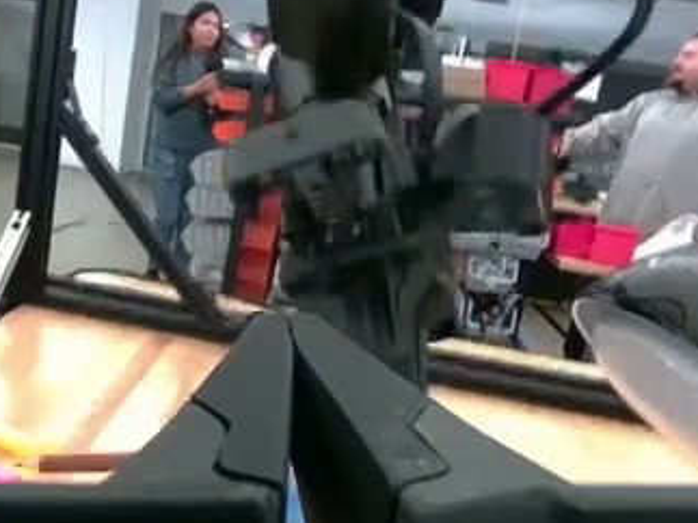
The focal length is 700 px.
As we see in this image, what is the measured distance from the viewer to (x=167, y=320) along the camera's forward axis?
0.760 metres

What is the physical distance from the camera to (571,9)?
4322 millimetres

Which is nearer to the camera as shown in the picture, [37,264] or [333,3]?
[333,3]

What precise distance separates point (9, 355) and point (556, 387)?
54.9 centimetres

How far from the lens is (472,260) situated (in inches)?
91.00

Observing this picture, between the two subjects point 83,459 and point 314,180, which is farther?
point 83,459

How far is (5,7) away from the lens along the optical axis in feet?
13.573

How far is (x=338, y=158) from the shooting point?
0.739 ft

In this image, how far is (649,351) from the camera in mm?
319

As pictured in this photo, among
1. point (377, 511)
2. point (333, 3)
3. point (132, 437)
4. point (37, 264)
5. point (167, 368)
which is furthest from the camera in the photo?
point (37, 264)

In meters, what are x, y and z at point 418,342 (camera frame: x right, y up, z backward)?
(0.026, -0.032, -0.293)

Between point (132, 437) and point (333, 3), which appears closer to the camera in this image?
point (333, 3)

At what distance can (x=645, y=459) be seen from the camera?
27.29 inches

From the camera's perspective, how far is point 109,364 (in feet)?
2.125

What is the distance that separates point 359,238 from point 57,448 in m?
0.337

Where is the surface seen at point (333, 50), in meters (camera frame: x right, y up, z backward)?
(-0.007, 0.087, -0.291)

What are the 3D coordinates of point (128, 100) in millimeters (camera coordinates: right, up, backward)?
(-1480, 1084, -4530)

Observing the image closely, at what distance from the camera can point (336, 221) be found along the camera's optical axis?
0.856 ft

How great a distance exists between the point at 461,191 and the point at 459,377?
500 millimetres

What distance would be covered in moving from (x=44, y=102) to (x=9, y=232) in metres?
0.145

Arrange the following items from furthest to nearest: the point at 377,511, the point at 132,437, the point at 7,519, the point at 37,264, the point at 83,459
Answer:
1. the point at 37,264
2. the point at 132,437
3. the point at 83,459
4. the point at 377,511
5. the point at 7,519

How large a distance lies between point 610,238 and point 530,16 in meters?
2.434

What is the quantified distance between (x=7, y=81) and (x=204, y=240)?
2466 mm
